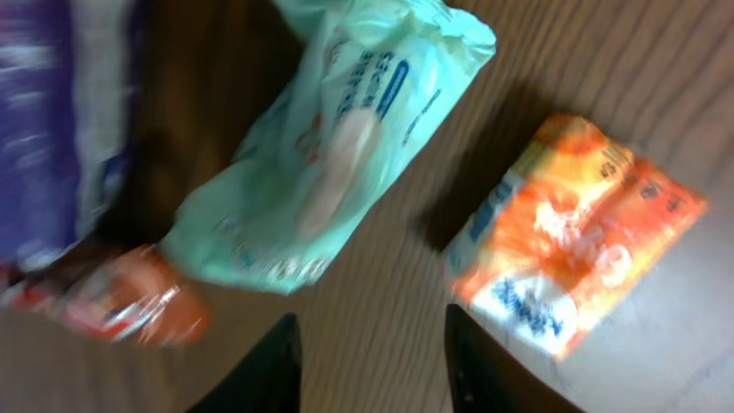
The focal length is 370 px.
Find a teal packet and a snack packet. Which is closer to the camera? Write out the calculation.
Teal packet: pixel (398, 52), depth ~ 10.0 cm
Snack packet: pixel (585, 213), depth ~ 12.5 cm
Compare the depths: 10.0 < 12.5
Answer: teal packet
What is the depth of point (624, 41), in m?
0.133
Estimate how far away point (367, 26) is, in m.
0.103
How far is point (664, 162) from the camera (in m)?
0.144
